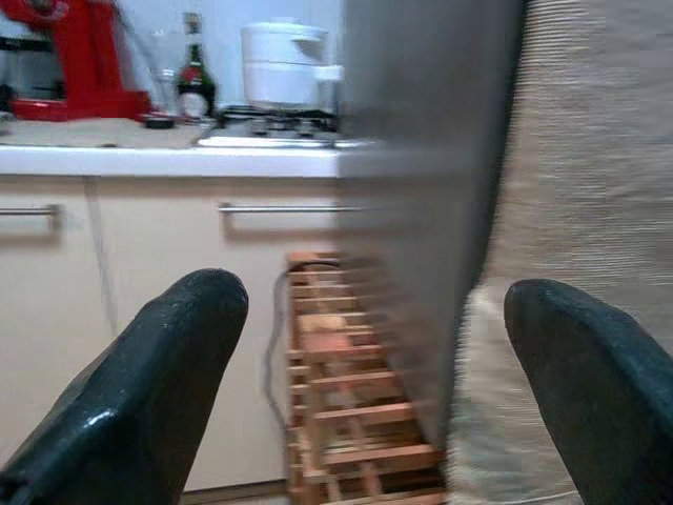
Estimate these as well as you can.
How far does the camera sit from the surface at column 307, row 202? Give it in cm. 68.0 centimeters.
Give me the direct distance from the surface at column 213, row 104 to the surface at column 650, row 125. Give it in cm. 96.9 centimeters.
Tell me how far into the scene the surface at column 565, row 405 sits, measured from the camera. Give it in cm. 8.0 centimeters.
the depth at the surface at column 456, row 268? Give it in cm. 25.7 centimeters.
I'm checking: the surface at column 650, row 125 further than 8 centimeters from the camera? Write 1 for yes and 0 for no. 1
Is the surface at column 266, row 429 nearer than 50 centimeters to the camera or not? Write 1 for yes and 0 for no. 0
